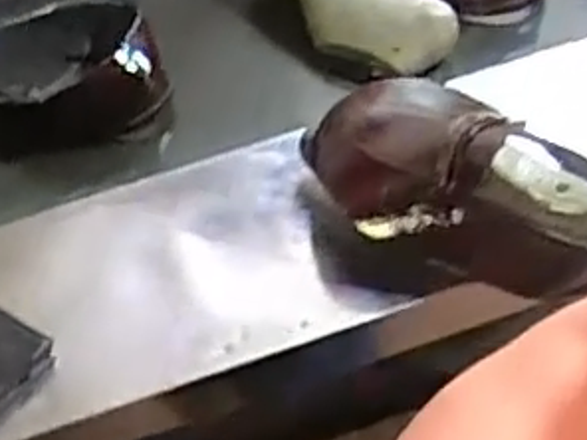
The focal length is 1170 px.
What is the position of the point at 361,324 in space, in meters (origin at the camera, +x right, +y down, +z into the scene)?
(0.053, 0.081, 0.917)

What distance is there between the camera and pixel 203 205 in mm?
1007

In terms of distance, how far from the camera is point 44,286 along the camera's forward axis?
93.7 centimetres

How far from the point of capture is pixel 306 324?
3.052 feet

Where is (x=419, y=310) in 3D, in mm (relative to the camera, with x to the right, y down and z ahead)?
(97, 71, 924)

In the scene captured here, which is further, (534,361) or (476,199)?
(476,199)

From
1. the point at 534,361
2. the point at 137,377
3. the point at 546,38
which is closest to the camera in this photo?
the point at 534,361

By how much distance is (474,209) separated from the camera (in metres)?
0.922

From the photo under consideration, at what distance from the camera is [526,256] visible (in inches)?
36.66

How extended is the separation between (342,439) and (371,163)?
0.474 meters

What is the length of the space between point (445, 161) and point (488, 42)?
25.2 cm

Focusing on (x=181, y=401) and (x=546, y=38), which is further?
(x=546, y=38)

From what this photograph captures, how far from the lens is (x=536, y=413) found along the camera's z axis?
432 millimetres

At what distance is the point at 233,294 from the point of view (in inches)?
37.45

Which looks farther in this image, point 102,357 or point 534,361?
point 102,357

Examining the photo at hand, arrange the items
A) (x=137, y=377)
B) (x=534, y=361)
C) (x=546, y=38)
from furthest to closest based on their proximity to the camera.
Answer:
(x=546, y=38), (x=137, y=377), (x=534, y=361)

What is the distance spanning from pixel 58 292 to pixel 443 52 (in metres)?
0.439

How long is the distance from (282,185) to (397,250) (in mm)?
132

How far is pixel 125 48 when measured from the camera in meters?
1.108

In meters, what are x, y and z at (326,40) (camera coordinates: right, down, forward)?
(0.031, -0.179, 1.205)

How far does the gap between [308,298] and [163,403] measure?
0.477ft

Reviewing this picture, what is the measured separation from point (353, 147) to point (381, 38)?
0.674 ft

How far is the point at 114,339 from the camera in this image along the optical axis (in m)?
0.915
